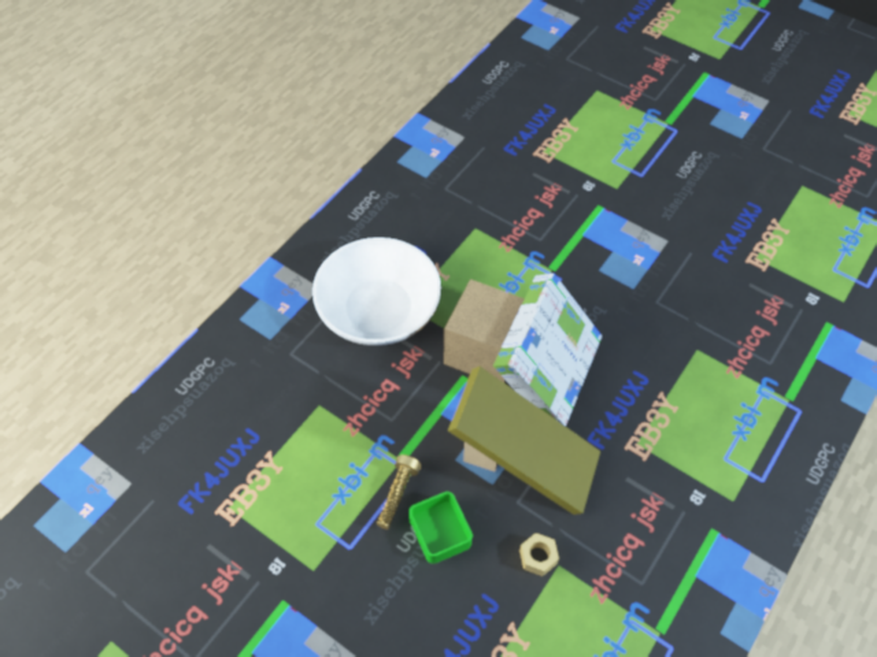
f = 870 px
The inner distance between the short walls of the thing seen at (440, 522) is 61 millimetres.
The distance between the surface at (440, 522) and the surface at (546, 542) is 127 millimetres.
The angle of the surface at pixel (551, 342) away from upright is 39 deg.
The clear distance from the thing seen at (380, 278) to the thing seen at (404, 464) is 152 millimetres.
